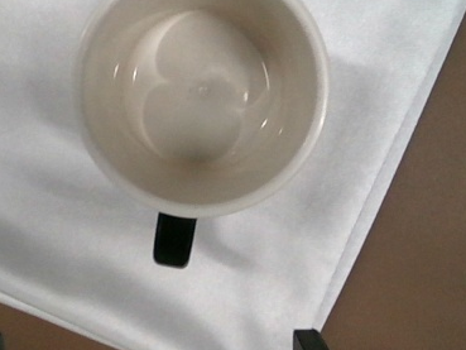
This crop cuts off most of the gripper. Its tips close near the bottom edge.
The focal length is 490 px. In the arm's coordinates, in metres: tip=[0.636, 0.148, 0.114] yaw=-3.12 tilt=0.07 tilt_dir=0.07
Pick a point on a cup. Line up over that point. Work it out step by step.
Cup: pixel (202, 68)
Where the gripper would land: (167, 273)
Offset right in the image ~ 0.016 m
Offset up in the image ~ 0.096 m
Image right, in the arm's axes = (cos(yaw), sin(yaw)) = (cos(-3.12), sin(-3.12)) = (-1.000, -0.022)
Image up, in the arm's axes = (-sin(yaw), cos(yaw)) = (0.022, -1.000)
Move = offset right * image right + offset up * image up = 0.016 * (-1.000, -0.022) + 0.096 * (0.022, -1.000) = (-0.014, -0.096) m
Goal = tip + move = (0.636, 0.148) + (-0.014, -0.096) = (0.622, 0.052) m
Distance to move = sqrt((-0.014)**2 + (-0.096)**2) = 0.097 m
Lined up before the move (within 0.02 m)? 0.097 >= 0.02, so no
